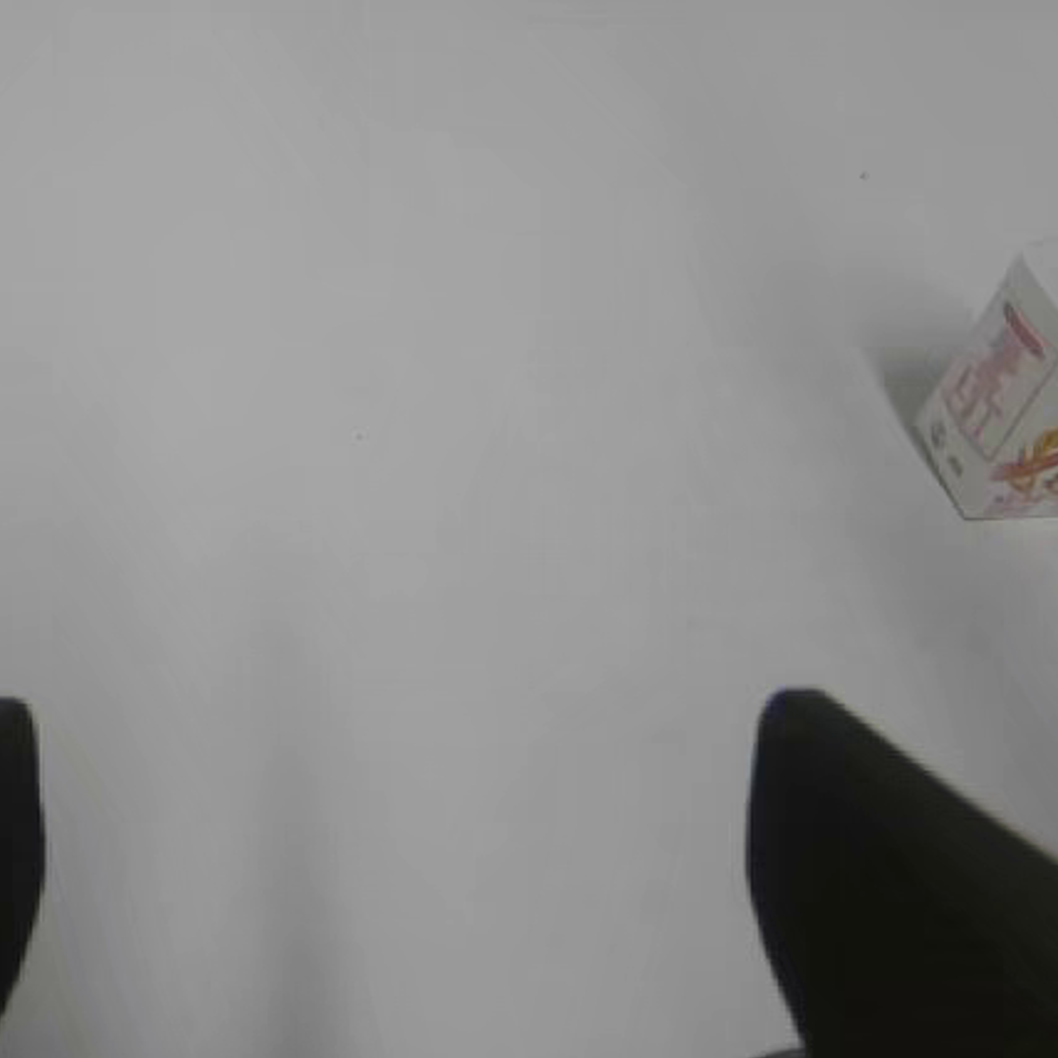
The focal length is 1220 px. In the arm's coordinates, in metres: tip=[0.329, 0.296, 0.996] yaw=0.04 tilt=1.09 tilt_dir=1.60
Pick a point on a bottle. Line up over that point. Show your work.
Bottle: pixel (1031, 422)
Going straight down, the gripper lands: below the picture
Gap right in the picture: about 0.200 m
Gap up in the picture: about 0.195 m
Picture right, in the arm's axes = (cos(yaw), sin(yaw)) = (cos(0.04), sin(0.04)) = (0.999, 0.040)
Picture up, in the arm's axes = (-sin(yaw), cos(yaw)) = (-0.040, 0.999)
Move = gap right * picture right + gap up * picture up = 0.200 * (0.999, 0.040) + 0.195 * (-0.040, 0.999) = (0.192, 0.203) m
New position = tip + move = (0.329, 0.296) + (0.192, 0.203) = (0.521, 0.499) m
Distance to move = sqrt(0.192^2 + 0.203^2) = 0.279 m
Lined up before the move (within 0.02 m)? 0.279 >= 0.02, so no
